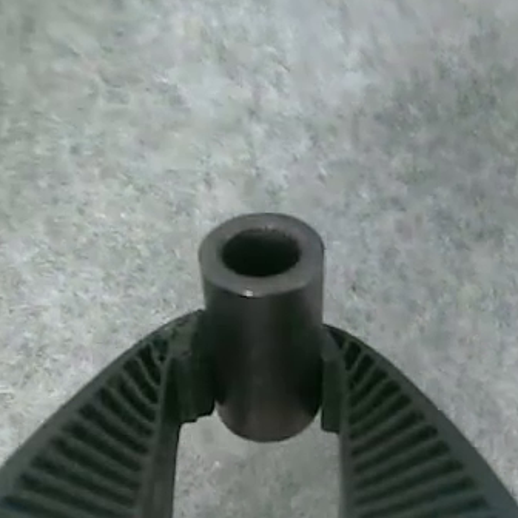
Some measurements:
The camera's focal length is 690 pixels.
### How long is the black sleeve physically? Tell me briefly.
Around 4.3 cm, longest side.

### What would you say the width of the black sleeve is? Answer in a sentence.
I'd put it at 2.0 cm.

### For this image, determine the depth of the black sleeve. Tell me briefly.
Maybe 11.3 cm.

